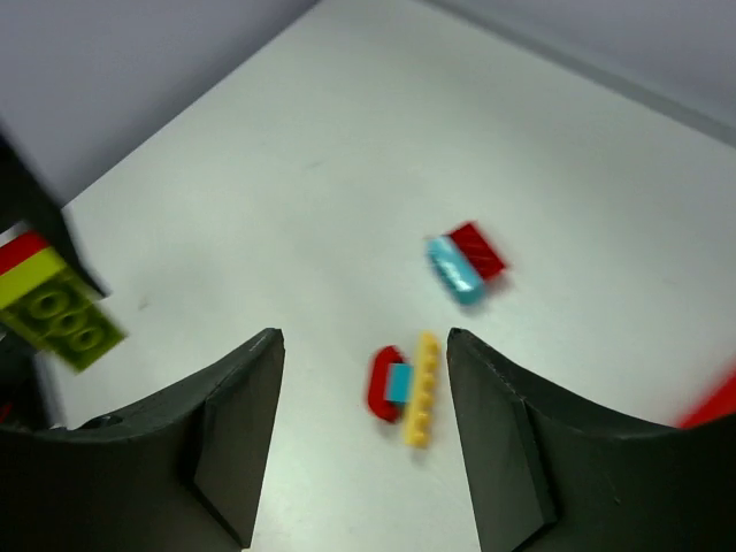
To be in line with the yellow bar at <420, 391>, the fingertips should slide 2 inches right.
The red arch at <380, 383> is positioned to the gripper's right.
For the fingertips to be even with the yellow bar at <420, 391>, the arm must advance 3 inches.
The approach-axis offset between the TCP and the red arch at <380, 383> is 4 inches.
